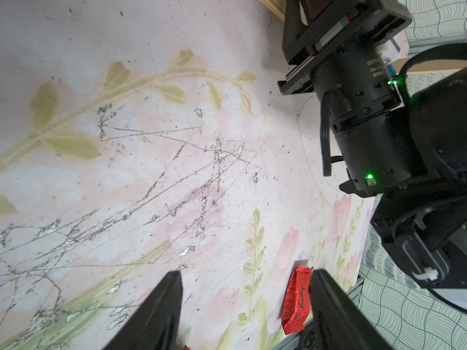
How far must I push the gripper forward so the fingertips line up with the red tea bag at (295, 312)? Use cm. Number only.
15.7
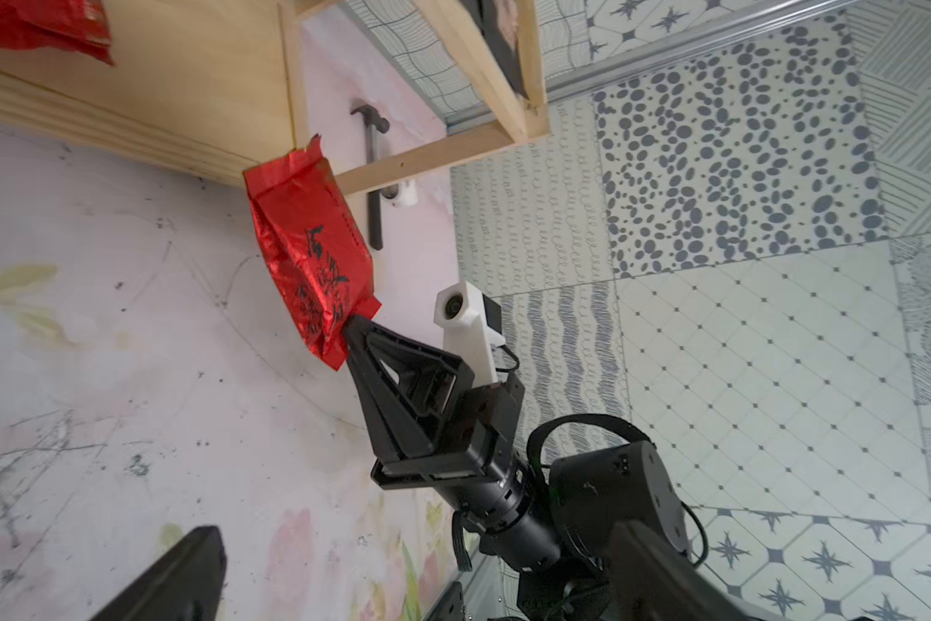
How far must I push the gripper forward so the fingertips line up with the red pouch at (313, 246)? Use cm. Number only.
12.3
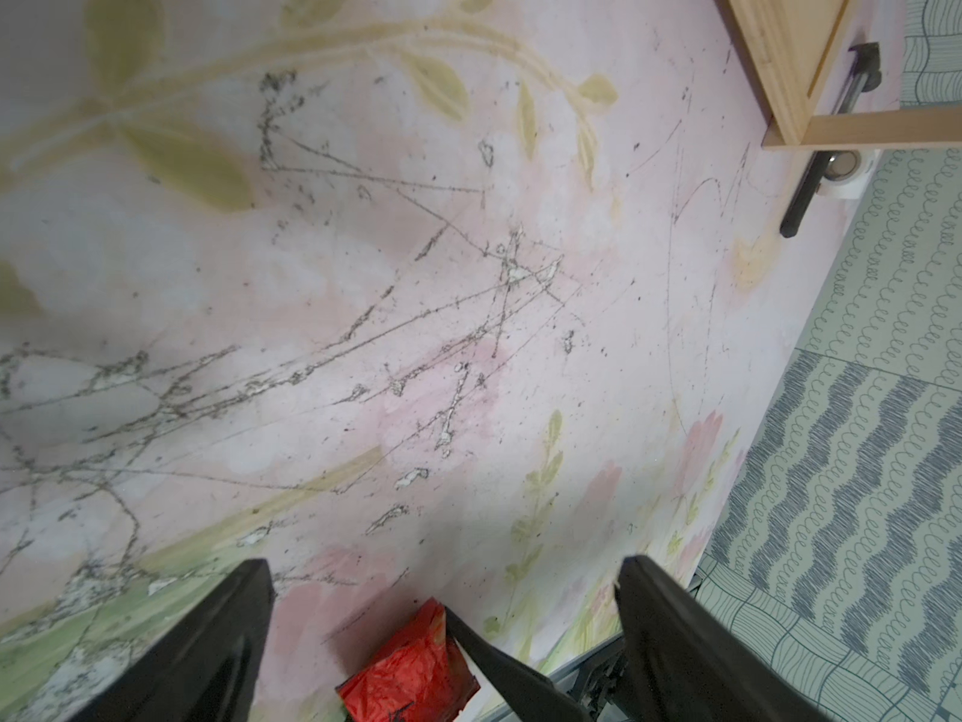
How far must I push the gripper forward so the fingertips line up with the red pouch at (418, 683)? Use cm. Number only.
4.0
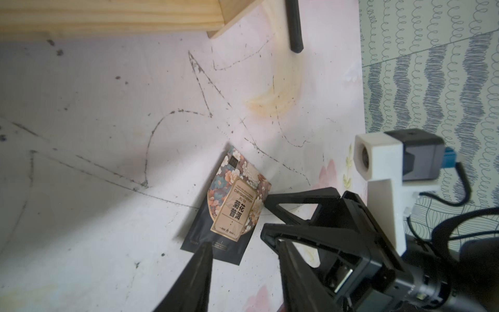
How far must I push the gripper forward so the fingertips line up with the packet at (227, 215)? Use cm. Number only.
5.9
